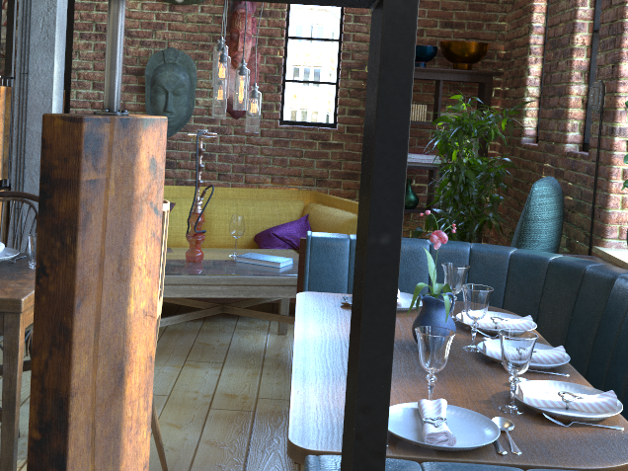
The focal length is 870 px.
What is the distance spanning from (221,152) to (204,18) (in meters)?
0.96

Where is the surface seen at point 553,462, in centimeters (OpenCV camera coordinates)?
(50, 47, 189)

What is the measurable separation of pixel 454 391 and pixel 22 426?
2.06 metres

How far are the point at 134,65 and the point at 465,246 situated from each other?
10.8 ft

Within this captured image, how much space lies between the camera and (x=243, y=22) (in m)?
5.92

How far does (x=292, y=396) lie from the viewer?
2.19 metres

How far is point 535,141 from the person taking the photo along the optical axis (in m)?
5.53

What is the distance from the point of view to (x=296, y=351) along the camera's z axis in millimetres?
2578

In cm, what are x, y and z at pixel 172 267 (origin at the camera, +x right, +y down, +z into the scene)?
(-72, 16, 446)

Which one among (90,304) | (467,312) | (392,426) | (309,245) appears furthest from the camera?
(309,245)

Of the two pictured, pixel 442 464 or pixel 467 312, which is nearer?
pixel 442 464

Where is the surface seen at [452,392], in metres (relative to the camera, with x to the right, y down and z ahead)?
(0.36, 0.40, 2.30)

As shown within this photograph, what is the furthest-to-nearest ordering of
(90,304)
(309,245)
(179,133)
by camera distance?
(179,133), (309,245), (90,304)

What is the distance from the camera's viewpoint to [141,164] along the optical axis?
0.30 meters

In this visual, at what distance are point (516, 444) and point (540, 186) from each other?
2199 millimetres

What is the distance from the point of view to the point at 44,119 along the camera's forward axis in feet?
0.86

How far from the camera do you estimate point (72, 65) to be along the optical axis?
574cm

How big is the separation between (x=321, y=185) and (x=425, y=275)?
261 cm

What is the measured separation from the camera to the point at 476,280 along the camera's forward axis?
3691mm

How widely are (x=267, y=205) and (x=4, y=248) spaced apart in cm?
279

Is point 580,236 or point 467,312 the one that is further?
point 580,236

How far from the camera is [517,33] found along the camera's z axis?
18.7 feet

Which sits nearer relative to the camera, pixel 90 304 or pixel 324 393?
pixel 90 304
